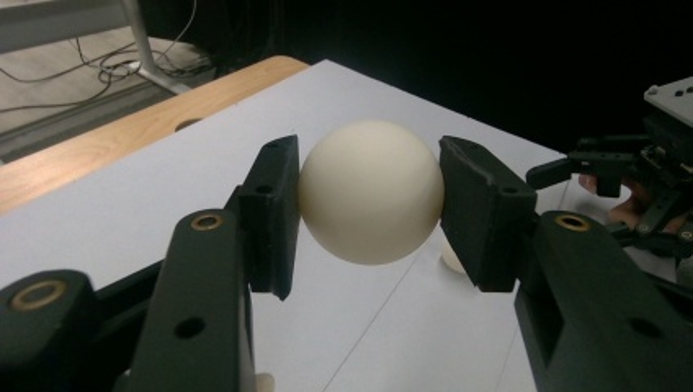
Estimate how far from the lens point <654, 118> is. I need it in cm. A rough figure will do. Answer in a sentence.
In this image, the depth of point <654, 118> is roughly 27 centimeters.
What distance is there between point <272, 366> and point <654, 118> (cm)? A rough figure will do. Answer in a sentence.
As the crow flies, point <272, 366> to point <654, 118> is 34 centimeters.
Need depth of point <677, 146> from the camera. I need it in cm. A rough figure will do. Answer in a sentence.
Along the camera's viewing axis, point <677, 146> is 26 centimeters out.
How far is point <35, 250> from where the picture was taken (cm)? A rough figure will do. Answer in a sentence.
Seen from the camera, point <35, 250> lies at a depth of 28 centimeters.
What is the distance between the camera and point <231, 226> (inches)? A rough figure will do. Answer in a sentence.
Point <231, 226> lies at roughly 3 inches from the camera.
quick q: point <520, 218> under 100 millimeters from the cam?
Yes
